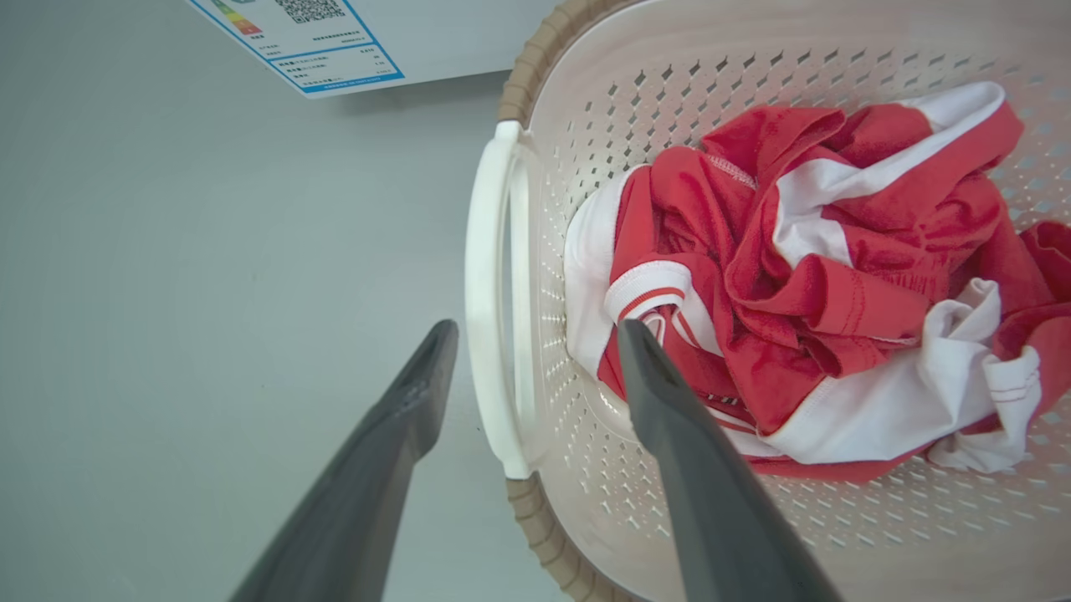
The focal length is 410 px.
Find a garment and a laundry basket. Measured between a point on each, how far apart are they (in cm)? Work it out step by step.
Garment: at (820, 264), depth ≈ 17.2 cm
Laundry basket: at (637, 72), depth ≈ 17.7 cm
Offset across the image ≈ 11.5 cm
Depth offset = 17.7 − 17.2 = 0.5 cm
Straight-line distance = √(offset across the image² + depth offset²) = √(11.5² + 0.5²) = 11.5 cm
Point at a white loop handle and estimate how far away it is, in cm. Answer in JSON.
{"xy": [499, 165], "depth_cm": 12.9}
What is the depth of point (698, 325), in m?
0.211
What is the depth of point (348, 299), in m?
0.281
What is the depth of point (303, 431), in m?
0.281
